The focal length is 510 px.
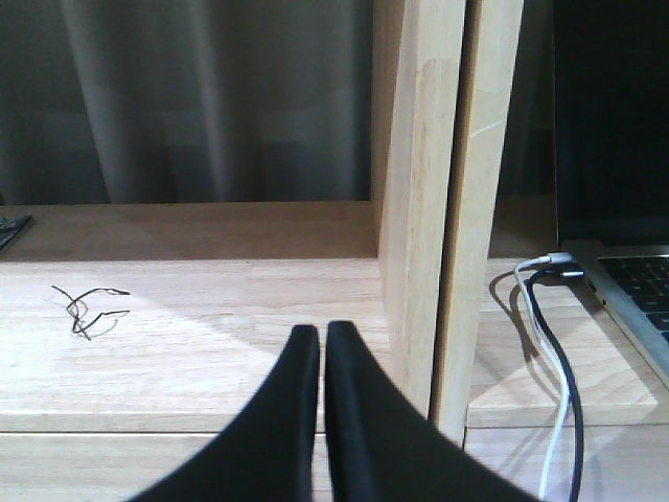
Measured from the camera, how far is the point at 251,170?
0.638 meters

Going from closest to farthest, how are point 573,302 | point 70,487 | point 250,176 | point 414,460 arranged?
point 414,460
point 70,487
point 573,302
point 250,176

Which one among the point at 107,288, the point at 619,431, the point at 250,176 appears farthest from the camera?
the point at 250,176

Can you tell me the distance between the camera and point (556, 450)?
1.044 ft

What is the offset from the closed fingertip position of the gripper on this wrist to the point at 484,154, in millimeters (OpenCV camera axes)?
(72, -64, 113)

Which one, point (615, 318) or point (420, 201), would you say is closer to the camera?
point (420, 201)

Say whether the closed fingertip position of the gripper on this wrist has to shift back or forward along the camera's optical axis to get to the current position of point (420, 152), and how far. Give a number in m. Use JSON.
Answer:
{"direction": "forward", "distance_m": 0.109}

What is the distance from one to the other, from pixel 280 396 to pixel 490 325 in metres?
0.318

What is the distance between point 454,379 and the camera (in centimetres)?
29.5

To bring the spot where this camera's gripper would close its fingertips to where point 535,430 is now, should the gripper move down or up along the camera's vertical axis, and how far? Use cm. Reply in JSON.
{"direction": "down", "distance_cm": 9.1}

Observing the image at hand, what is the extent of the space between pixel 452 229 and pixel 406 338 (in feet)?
0.214

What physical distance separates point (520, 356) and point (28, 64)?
0.585 m

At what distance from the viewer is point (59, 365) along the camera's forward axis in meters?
0.346

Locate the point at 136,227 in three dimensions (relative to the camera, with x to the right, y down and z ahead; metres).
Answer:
(-0.191, -0.002, 0.529)

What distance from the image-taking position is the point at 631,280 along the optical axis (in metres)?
0.394

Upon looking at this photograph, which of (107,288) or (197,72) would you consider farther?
(197,72)

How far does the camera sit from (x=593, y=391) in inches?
12.46

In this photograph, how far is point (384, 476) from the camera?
0.204 feet

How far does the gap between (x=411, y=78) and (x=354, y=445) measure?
18.8 cm

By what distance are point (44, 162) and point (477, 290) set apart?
22.46 inches

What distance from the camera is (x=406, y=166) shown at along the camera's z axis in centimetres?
25.1

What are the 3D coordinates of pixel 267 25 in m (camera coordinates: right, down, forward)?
(-0.062, -0.222, 0.565)

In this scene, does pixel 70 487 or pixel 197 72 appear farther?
pixel 197 72

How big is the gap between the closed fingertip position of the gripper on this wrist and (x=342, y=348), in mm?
21

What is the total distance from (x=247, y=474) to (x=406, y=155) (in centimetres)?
20.4

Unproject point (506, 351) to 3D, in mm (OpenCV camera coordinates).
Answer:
(122, 82, 348)

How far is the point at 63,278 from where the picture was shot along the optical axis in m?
0.444
